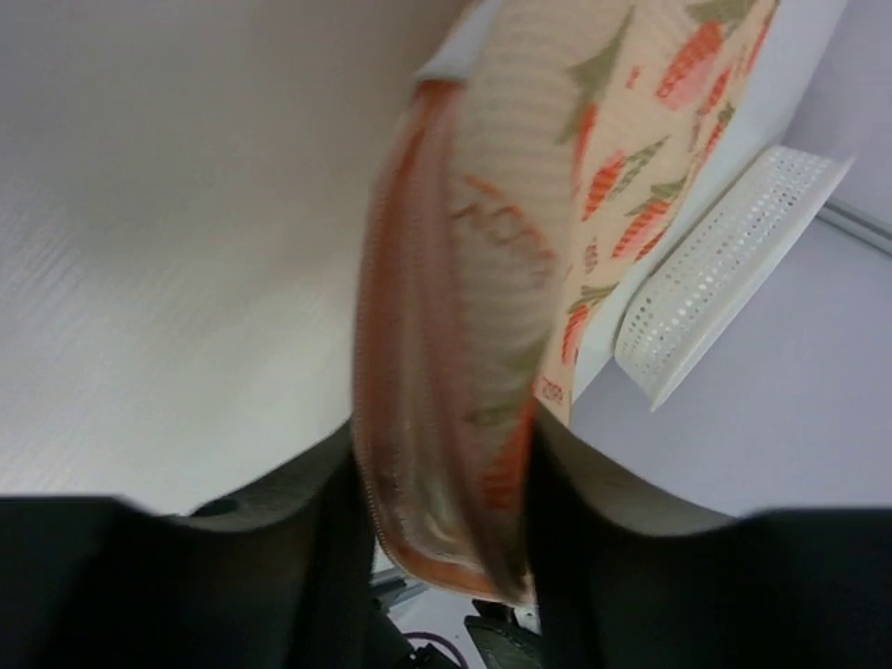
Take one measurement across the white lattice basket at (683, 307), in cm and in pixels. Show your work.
Physical span ≈ 32.1 cm
Edges: (629, 374), (810, 153)
Span in the image = sqrt((810 - 629)^2 + (374 - 153)^2) = 286 px
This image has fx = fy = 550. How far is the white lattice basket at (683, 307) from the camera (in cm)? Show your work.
Distance = focal length * physical span / span in the image = 550 * 32.1 / 286 = 61.7 cm
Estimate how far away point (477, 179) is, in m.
0.086
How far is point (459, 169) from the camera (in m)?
0.086
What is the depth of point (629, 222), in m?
0.183
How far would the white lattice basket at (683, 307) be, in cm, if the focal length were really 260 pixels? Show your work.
Distance = focal length * physical span / span in the image = 260 * 32.1 / 286 = 29.2 cm
